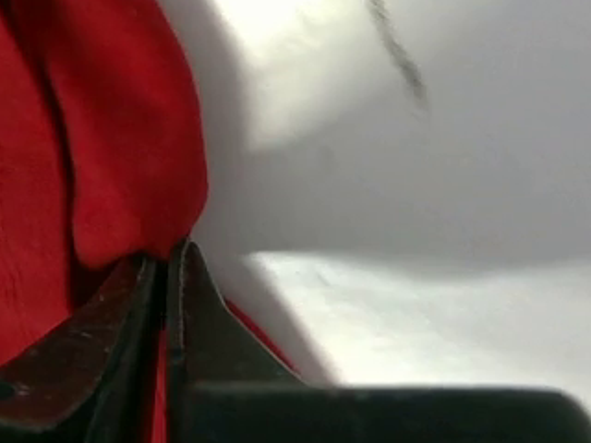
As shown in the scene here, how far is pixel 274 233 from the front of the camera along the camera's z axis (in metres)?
0.147

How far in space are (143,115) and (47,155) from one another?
2.7 centimetres

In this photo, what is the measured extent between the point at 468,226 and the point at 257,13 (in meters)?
0.053

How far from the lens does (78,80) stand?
13.2 centimetres

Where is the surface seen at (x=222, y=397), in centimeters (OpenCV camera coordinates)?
(-0.3, 0.8, 3.4)

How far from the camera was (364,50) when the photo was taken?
0.397 feet

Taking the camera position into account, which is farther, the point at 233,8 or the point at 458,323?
the point at 458,323

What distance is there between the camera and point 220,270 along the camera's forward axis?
0.157 metres

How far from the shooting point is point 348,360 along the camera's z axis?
0.160 metres

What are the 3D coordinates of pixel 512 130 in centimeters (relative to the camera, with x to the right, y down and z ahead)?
(3.5, -1.5, 12.2)

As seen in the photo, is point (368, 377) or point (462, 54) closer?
point (462, 54)

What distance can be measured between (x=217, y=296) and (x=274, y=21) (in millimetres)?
48

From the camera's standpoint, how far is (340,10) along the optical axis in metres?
0.118

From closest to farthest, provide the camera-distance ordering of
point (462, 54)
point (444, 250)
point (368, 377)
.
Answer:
point (462, 54) < point (444, 250) < point (368, 377)

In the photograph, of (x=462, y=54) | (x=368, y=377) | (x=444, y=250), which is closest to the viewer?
(x=462, y=54)

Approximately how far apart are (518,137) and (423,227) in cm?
2.4

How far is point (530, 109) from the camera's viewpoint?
0.119 m

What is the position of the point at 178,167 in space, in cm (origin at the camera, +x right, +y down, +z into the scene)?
(-2.2, -1.0, 13.5)

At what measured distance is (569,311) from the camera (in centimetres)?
13.7

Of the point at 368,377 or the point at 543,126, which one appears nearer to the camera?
the point at 543,126

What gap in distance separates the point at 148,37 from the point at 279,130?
0.096ft

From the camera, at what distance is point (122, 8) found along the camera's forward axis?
12.2 cm

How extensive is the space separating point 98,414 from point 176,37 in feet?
0.264
